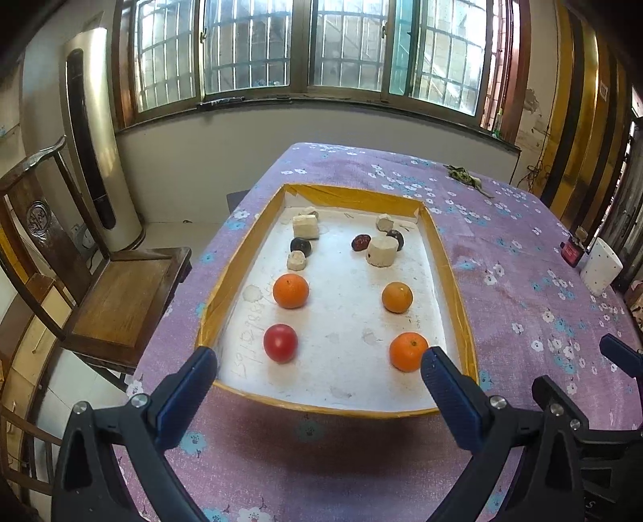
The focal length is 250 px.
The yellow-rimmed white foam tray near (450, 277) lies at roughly 23.7 centimetres from the camera.
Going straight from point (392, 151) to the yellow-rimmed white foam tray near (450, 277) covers 120.7 centimetres.
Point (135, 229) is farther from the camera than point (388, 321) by 120.9 centimetres.
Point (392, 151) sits 119.1 centimetres from the camera.
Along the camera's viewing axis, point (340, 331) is 23.1 centimetres out.
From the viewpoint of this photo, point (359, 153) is 59.7 centimetres away.
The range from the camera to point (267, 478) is 13.2 centimetres.
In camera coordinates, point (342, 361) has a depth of 20.7 centimetres.
